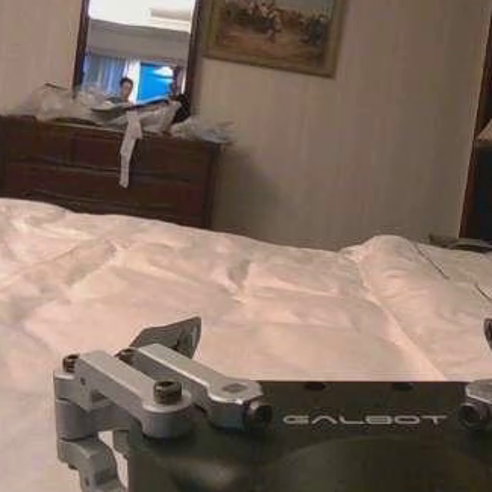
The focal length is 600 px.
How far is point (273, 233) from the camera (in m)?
3.820
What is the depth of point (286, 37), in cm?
373.1
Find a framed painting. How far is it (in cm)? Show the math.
Location: (277, 15)
Edge pixels: (210, 6), (339, 28)
Size in pixels = sqrt((339 - 210)^2 + (28 - 6)^2) = 131 px
True size ≈ 81.1 cm
Distance = focal length * true size / size in pixels = 600 * 81.1 / 131 = 371.5 cm
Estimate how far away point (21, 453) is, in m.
0.494
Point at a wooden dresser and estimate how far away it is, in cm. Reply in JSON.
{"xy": [55, 162], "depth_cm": 316.6}
